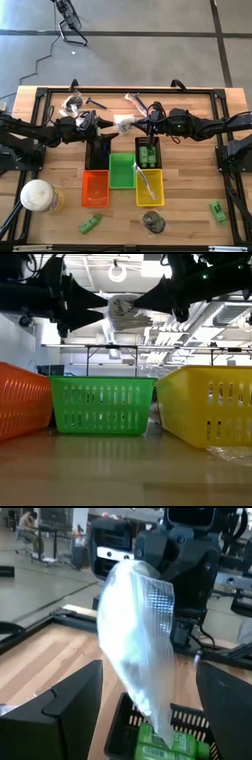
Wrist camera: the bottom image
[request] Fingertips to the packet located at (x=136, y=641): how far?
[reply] 2.1 cm
